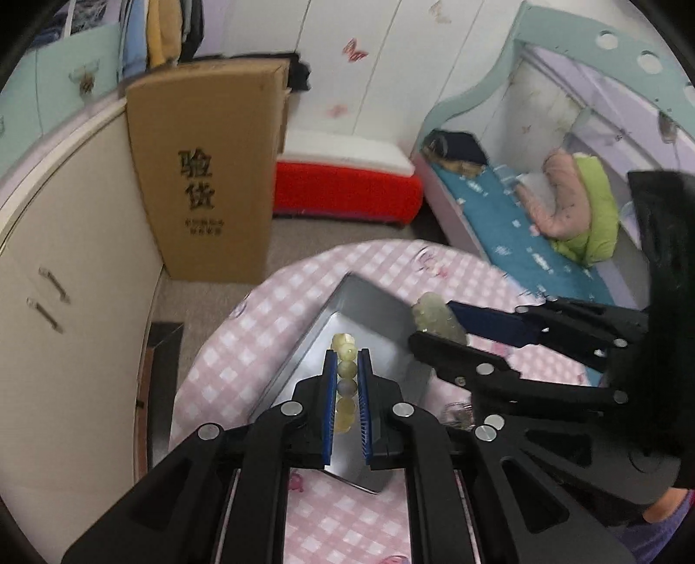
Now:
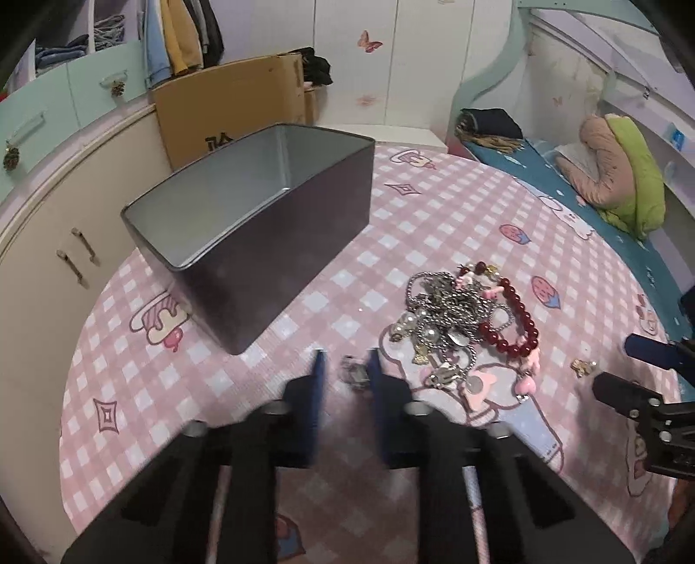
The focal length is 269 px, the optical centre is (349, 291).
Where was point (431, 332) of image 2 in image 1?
hidden
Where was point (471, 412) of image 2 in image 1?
hidden
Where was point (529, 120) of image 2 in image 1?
[495, 144]
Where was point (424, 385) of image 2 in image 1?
hidden
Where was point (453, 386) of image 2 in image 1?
hidden
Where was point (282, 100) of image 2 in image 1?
[268, 121]
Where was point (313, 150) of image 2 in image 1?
[377, 307]
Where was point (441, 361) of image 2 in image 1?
hidden
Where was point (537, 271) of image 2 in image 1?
hidden
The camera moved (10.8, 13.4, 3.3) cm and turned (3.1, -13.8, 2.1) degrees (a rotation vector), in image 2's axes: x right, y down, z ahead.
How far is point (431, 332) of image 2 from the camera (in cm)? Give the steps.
In image 1: hidden, so can't triangulate
Depth by eye ≈ 13.9 cm
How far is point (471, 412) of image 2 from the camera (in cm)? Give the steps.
In image 1: hidden, so can't triangulate
Depth by eye ≈ 11.7 cm
